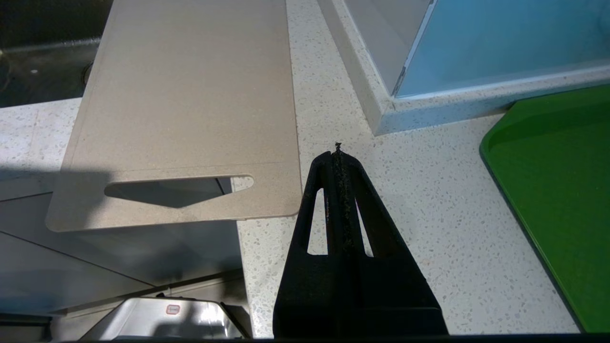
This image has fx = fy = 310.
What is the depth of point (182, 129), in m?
0.36
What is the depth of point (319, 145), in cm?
35.6
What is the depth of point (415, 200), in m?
0.33
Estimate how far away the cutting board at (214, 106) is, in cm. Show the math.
True size ≈ 25.8 cm
Edge pixels: (77, 116), (293, 101)
Size in the image = sqrt((293 - 77)^2 + (116 - 101)^2) = 217 px
Depth = focal length * true size / size in the image = 310 * 25.8 / 217 = 36.9 cm
